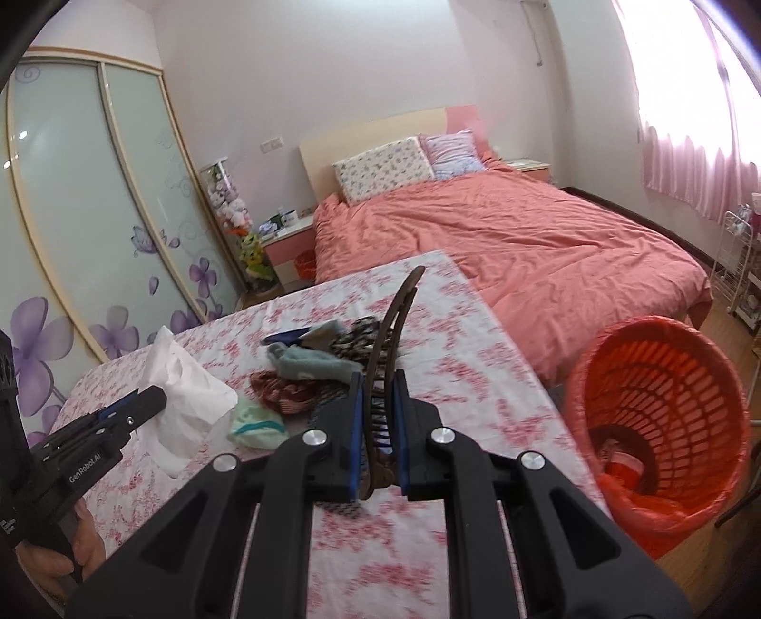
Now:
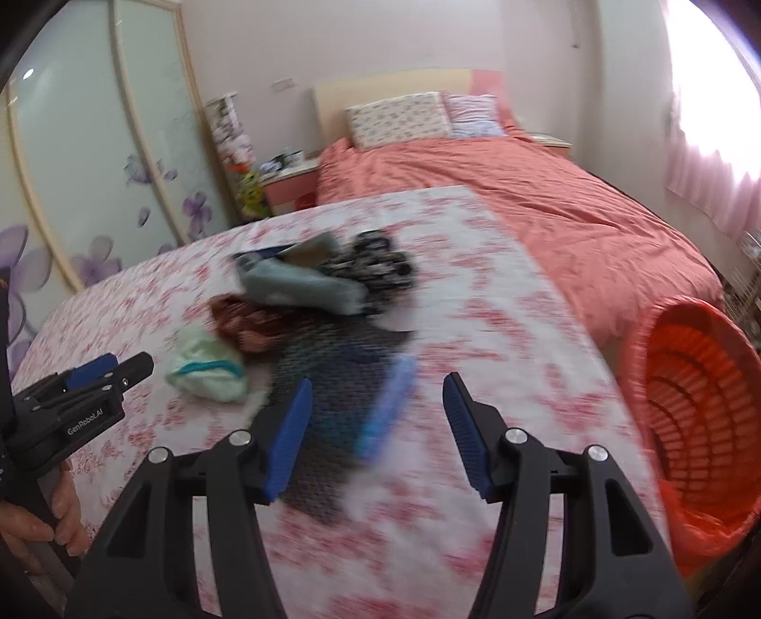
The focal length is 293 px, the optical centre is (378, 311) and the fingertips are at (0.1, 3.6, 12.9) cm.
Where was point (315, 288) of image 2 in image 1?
[330, 367]
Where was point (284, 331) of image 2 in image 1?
[311, 397]
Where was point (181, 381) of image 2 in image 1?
[239, 438]
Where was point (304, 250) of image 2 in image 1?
[317, 335]
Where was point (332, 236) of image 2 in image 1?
[336, 321]
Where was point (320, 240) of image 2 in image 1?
[328, 326]
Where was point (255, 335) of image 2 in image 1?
[290, 402]
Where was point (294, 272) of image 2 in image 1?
[313, 355]
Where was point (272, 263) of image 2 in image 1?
[296, 348]
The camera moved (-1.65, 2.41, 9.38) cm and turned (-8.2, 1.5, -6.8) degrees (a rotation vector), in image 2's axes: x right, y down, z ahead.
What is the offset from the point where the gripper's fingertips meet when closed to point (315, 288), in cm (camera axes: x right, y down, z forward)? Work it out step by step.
In image 1: (330, 367)
Lens distortion: too large to triangulate
Depth: about 19.4 cm
Right of the camera = (x - centre x) * depth / focal length = (315 - 378) * 19.4 / 293 = -4.2 cm
Down from the camera = (y - centre y) * depth / focal length = (288 - 311) * 19.4 / 293 = -1.5 cm
Offset = (right, down, depth) - fingertips = (-4.2, -1.5, 19.4) - (0.1, 3.6, 12.9) = (-4.3, -5.1, 6.5) cm
Is that point where the fingertips would close? no
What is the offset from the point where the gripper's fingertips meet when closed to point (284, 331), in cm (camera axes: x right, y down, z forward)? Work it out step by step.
In image 1: (311, 397)
Lens distortion: too large to triangulate
Depth: about 20.9 cm
Right of the camera: about -7.0 cm
Down from the camera: about 1.5 cm
Offset = (right, down, depth) - fingertips = (-7.0, 1.5, 20.9) - (0.1, 3.6, 12.9) = (-7.1, -2.1, 8.0) cm
Is that point where the fingertips would close? no
